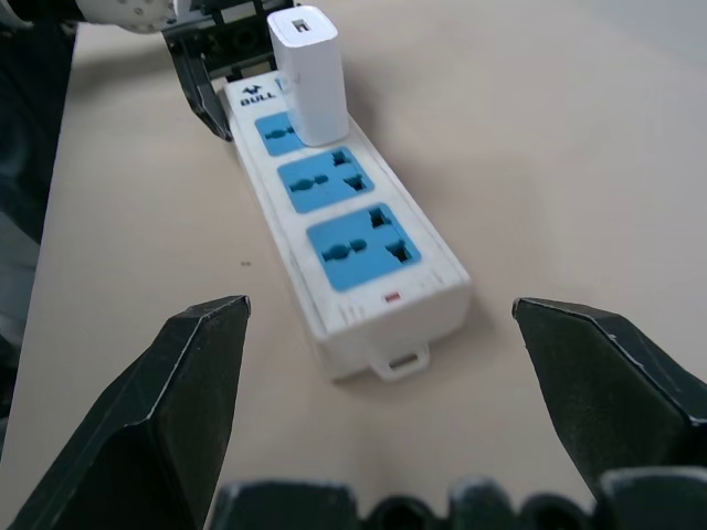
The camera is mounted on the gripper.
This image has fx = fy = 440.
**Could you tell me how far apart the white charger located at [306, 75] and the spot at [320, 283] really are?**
Around 8.4cm.

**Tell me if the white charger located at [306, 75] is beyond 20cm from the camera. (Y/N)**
N.

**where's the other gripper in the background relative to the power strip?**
at its far end, by the plugged-in adapter

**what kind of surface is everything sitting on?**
a plain beige tabletop

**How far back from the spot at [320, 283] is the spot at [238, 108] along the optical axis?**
Around 7.1cm.

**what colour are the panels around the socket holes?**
blue

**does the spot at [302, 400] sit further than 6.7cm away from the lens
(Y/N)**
Y.

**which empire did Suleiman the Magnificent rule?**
the Ottoman Empire

